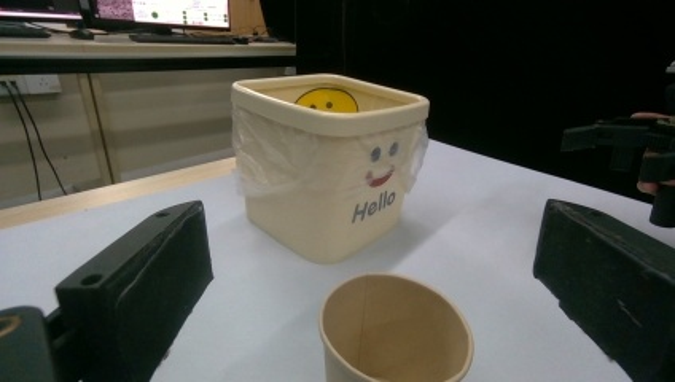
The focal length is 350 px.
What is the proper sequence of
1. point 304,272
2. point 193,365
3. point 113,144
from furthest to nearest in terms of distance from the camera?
point 113,144 → point 304,272 → point 193,365

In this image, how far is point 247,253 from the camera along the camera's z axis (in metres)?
0.336

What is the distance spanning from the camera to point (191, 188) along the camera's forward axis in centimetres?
44.6

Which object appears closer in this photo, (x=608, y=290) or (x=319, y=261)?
(x=608, y=290)

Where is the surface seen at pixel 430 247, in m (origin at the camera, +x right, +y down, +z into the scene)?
(0.100, 0.060, 0.372)

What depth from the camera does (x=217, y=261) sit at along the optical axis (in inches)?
12.63

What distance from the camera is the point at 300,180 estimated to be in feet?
0.968

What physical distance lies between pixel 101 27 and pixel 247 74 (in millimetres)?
620

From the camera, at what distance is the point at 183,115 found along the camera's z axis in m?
1.546

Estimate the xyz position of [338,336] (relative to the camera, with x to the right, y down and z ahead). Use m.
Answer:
(0.000, 0.084, 0.198)

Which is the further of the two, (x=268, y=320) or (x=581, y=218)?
(x=268, y=320)

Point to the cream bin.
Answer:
(330, 169)

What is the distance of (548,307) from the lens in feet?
0.991

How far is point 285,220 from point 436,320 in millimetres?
186

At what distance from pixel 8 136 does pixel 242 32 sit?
52.42 inches

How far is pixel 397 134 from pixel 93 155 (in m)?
1.399

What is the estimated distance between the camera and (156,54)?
1.288 metres

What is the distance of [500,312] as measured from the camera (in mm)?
293
